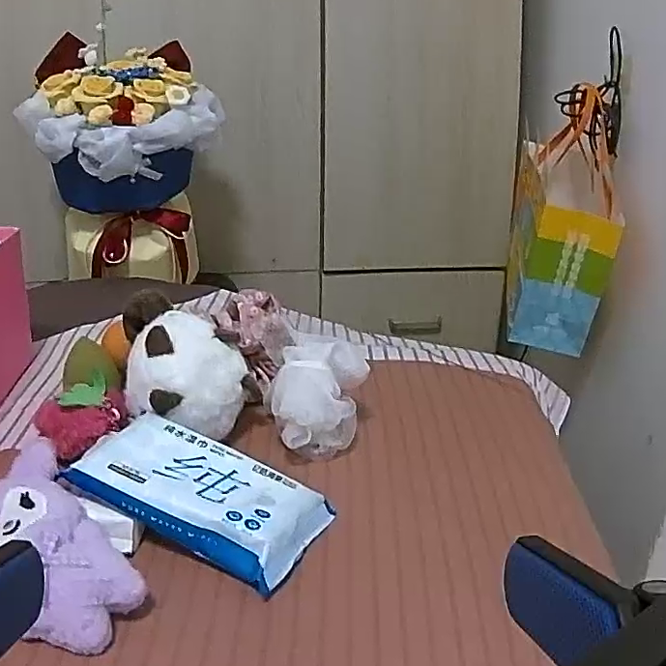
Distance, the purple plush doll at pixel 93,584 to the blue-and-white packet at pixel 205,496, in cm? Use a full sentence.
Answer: The purple plush doll at pixel 93,584 and the blue-and-white packet at pixel 205,496 are 7.7 centimetres apart.
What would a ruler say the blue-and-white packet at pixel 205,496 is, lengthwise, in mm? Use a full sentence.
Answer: From one end to the other, the blue-and-white packet at pixel 205,496 is roughly 120 millimetres.
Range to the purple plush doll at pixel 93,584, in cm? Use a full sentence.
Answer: From the lens, the purple plush doll at pixel 93,584 is about 29.9 centimetres away.
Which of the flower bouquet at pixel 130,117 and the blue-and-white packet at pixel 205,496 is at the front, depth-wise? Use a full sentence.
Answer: Measured from the camera, the closer of the flower bouquet at pixel 130,117 and the blue-and-white packet at pixel 205,496 is the blue-and-white packet.
